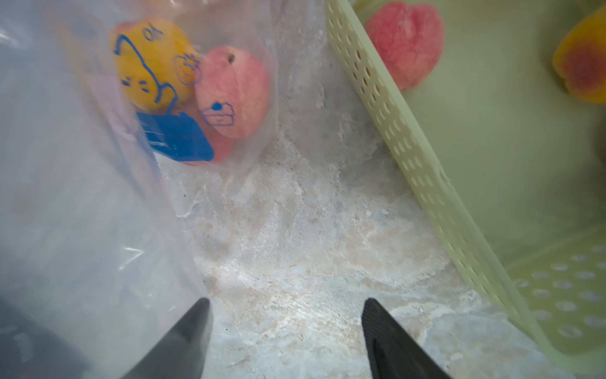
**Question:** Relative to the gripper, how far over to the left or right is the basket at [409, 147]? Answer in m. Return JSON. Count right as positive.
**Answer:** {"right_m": 0.089}

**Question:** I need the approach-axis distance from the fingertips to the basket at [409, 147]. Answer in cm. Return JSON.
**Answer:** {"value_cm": 9.3}

